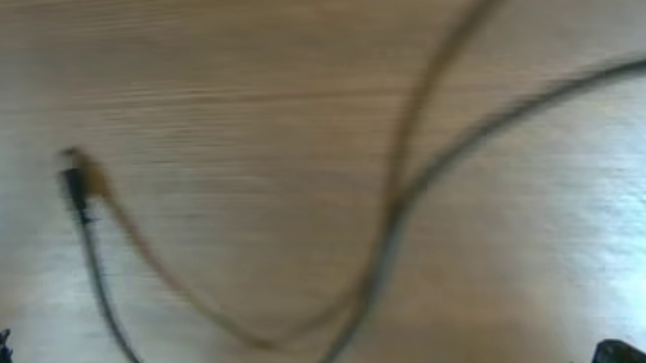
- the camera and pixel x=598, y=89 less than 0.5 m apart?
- Yes
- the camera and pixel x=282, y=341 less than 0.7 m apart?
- Yes
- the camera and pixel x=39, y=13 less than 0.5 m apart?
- Yes
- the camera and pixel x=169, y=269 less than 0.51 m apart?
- Yes
